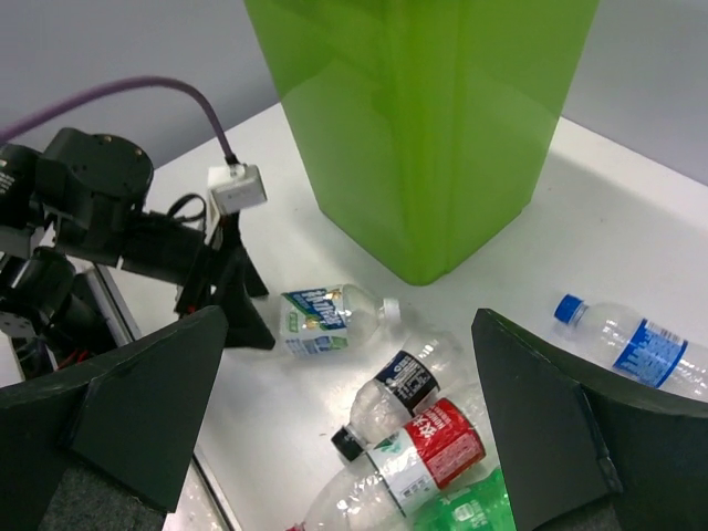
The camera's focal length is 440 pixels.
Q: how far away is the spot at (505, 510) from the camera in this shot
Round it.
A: Approximately 34 centimeters.
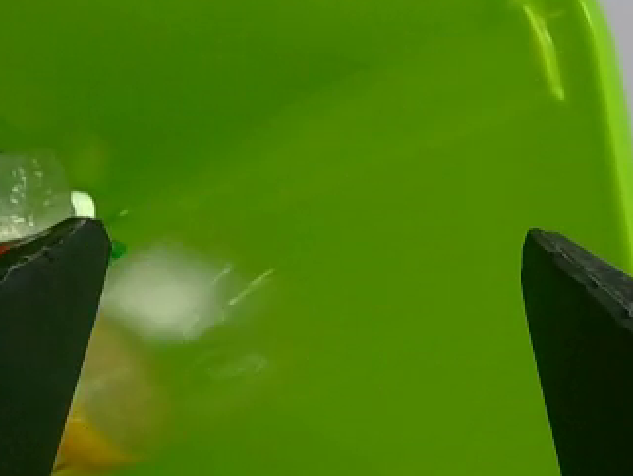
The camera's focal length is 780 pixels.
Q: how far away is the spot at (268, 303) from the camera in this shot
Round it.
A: Approximately 41 centimeters.
